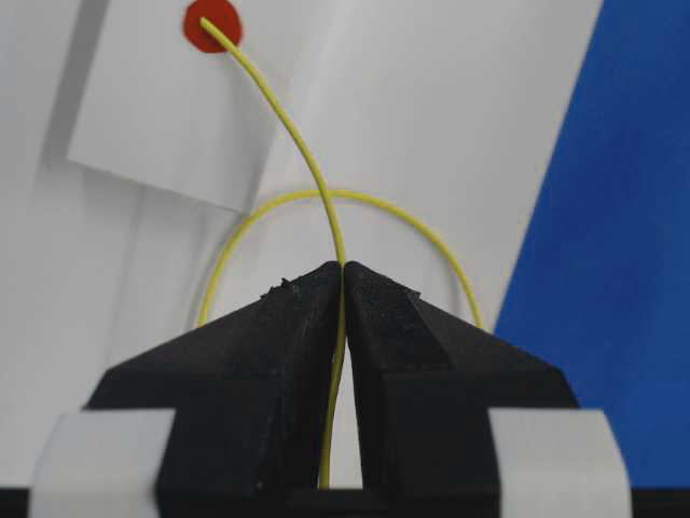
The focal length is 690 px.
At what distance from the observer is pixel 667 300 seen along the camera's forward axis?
0.244 meters

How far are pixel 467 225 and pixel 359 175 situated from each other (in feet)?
0.133

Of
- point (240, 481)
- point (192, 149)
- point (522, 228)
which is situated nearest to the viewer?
point (240, 481)

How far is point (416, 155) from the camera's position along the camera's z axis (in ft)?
0.743

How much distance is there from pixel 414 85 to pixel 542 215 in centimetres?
6.4

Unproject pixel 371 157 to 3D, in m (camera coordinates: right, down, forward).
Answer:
(0.013, -0.032, 0.225)

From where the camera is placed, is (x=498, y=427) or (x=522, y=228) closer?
(x=498, y=427)

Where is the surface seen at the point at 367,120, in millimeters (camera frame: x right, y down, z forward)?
(11, -44, 223)

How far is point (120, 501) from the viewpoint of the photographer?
0.203 feet

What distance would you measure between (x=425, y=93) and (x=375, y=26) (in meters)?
0.027

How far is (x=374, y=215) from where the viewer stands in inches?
8.96

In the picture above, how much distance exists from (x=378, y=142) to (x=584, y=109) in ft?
0.240

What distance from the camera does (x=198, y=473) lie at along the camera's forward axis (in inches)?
2.46

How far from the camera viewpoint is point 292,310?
0.108 meters

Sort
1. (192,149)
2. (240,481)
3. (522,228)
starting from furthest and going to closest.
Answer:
(522,228), (192,149), (240,481)

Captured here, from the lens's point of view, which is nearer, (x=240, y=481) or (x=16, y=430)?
(x=240, y=481)

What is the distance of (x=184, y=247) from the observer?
8.59 inches

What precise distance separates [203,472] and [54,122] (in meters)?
0.175

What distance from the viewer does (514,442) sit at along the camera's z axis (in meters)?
0.067

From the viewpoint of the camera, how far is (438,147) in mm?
227

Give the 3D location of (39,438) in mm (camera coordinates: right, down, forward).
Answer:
(-95, 59, 220)

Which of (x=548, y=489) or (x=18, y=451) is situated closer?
(x=548, y=489)

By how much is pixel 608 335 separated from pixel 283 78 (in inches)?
5.75
